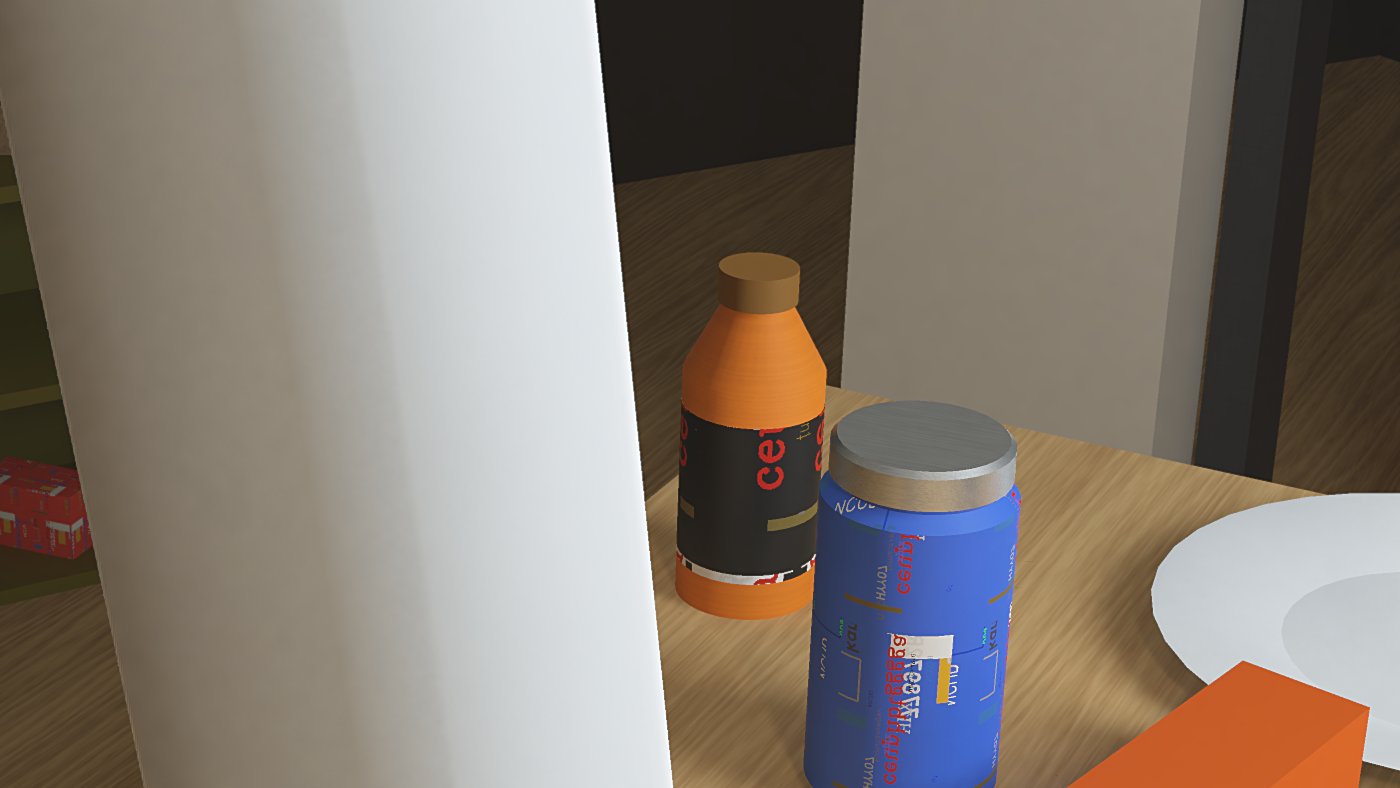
Can you tell if the jar at 911,599 is more than 200 centimeters away from the camera?
Answer: Nope
Which is farther out, the bottle at 750,448 or the spot at 1245,39?
Answer: The spot at 1245,39
depth from camera for the spot at 414,688
Answer: About 36.8 centimeters
Depth of the spot at 699,572 from the viewer?
Answer: About 105.3 centimeters
Work out whether the spot at 957,469 or the spot at 1288,291 is the more distant one.
Answer: The spot at 1288,291
Give me the range from the camera to the spot at 1156,198.
Answer: About 259.8 centimeters
Judge whether the spot at 247,13 lies more than 13 centimeters away from the camera.
Answer: Yep
How far would I have to move to get from the bottle at 750,448 to the jar at 911,599 in a straight line?
Answer: About 15.7 centimeters
